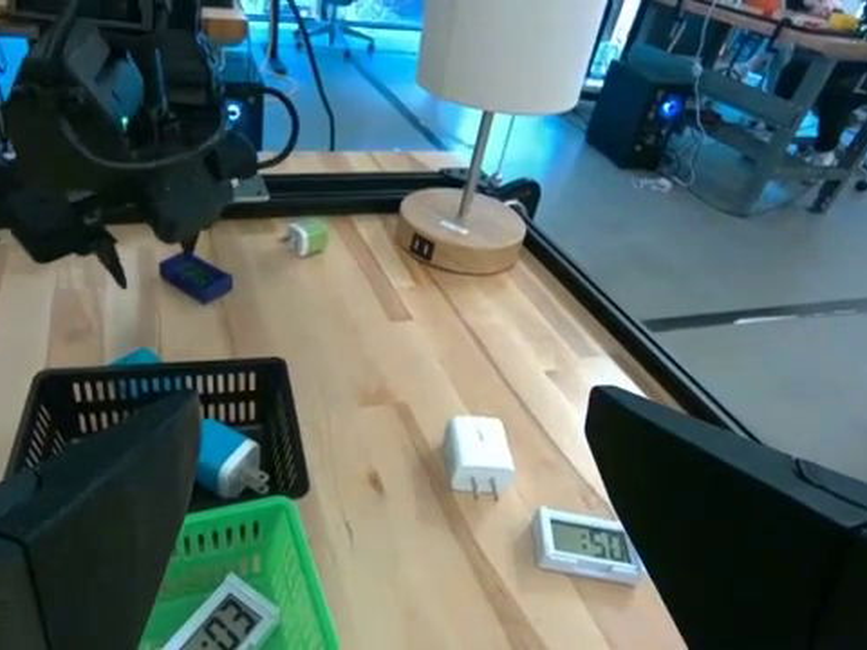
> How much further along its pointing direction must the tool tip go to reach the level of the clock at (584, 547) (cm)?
18.7 cm
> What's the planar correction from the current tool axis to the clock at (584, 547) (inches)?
Right 5.0 in, then down 7.7 in
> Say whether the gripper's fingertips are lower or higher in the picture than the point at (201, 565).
Higher
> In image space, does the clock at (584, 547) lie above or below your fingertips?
Below
